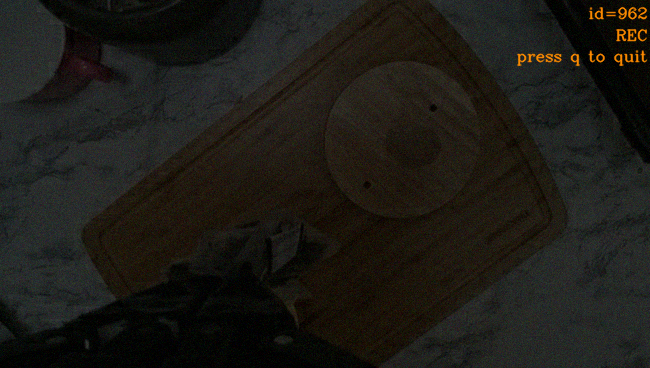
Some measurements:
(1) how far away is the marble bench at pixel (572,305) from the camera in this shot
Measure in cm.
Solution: 51.2
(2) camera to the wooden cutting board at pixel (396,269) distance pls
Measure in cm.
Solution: 47.7
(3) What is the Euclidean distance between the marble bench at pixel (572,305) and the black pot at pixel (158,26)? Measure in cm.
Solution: 48.9
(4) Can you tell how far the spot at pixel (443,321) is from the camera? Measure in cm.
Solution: 50.8
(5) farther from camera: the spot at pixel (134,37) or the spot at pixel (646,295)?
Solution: spot at pixel (646,295)
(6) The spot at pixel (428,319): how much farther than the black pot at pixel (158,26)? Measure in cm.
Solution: 15.2
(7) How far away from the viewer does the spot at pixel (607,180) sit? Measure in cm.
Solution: 49.0
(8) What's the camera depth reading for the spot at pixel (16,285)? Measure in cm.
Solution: 48.4
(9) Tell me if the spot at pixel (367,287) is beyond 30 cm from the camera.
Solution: yes
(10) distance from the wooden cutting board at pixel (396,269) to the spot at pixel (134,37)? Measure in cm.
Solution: 31.5
